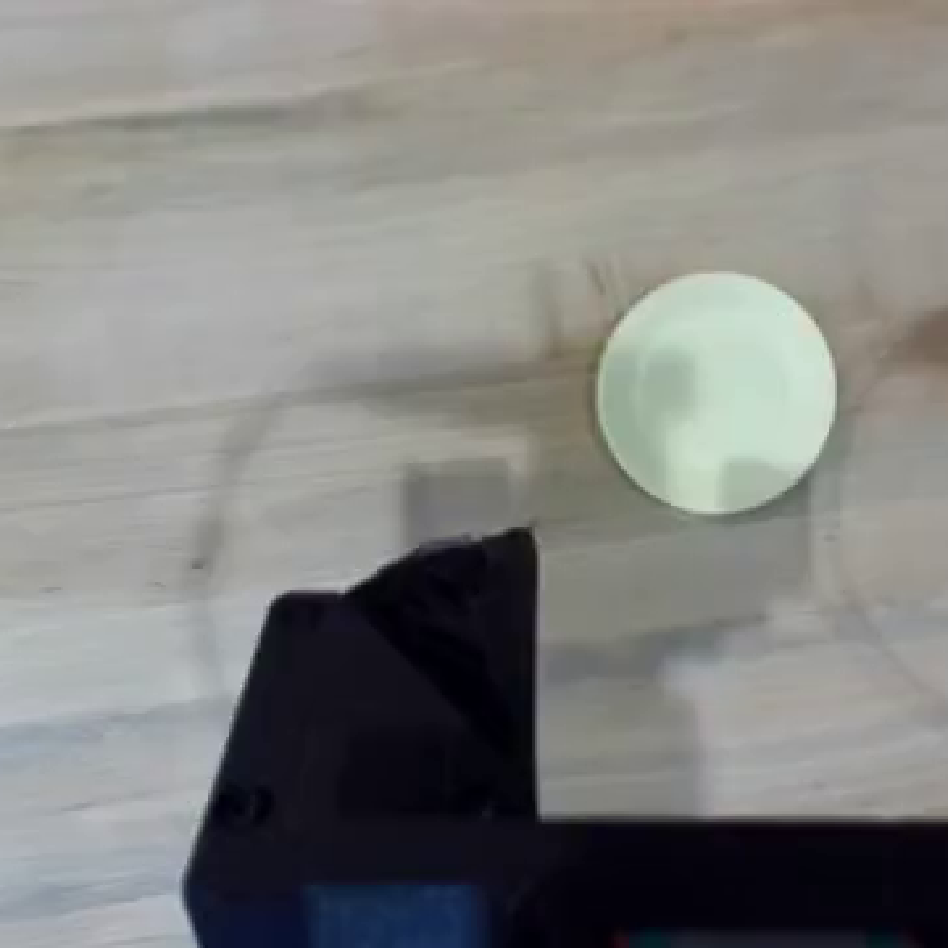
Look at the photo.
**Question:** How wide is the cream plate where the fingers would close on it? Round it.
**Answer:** To grasp the cream plate, the gripper must open about 12 centimeters.

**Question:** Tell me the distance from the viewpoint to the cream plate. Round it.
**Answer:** From where the picture was taken, the cream plate is about 46 centimeters away.

